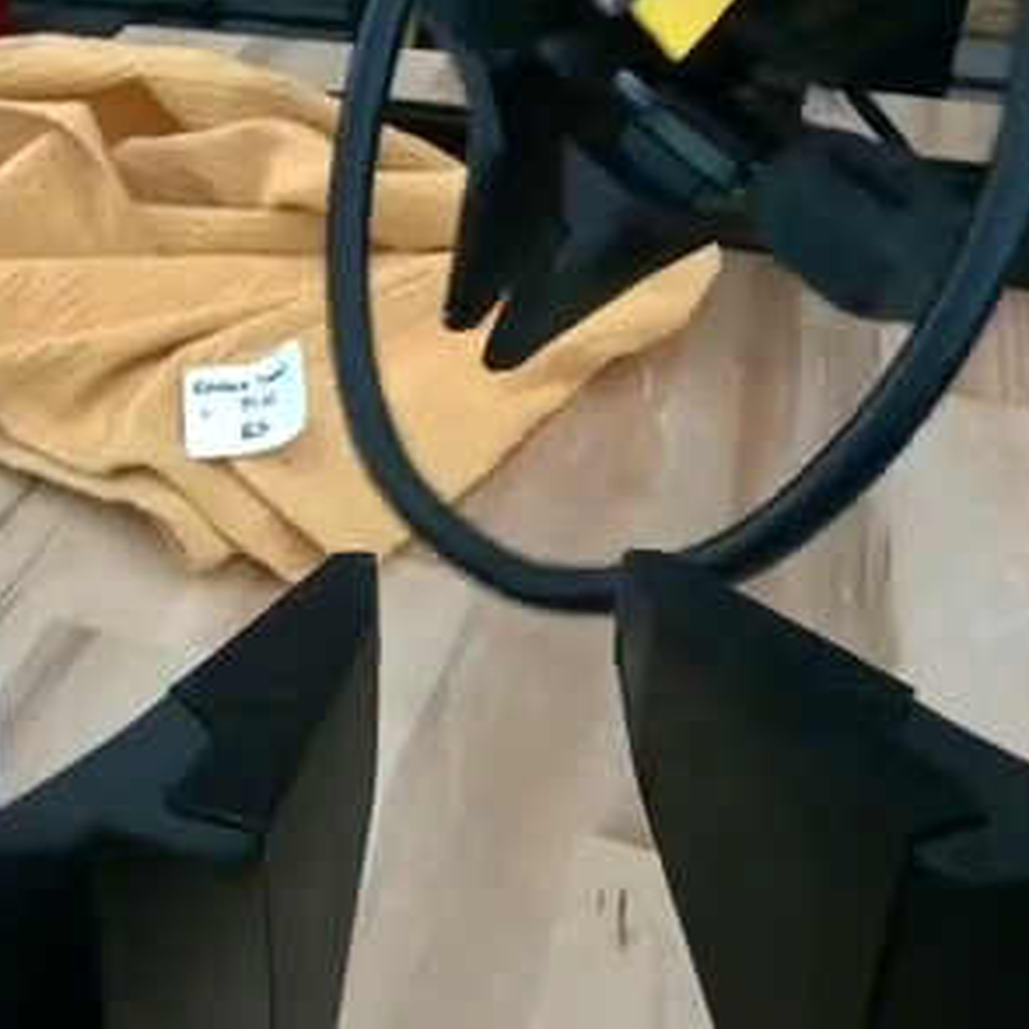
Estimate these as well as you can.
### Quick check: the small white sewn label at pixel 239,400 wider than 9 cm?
No.

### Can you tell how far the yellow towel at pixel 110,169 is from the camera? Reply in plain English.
The yellow towel at pixel 110,169 has a depth from the camera of 47.5 cm.

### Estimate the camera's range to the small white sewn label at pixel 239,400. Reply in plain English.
The small white sewn label at pixel 239,400 has a depth from the camera of 40.0 cm.

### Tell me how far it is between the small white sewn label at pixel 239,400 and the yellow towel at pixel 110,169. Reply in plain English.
The estimated distance from the yellow towel at pixel 110,169 to the small white sewn label at pixel 239,400 is 13.8 cm.

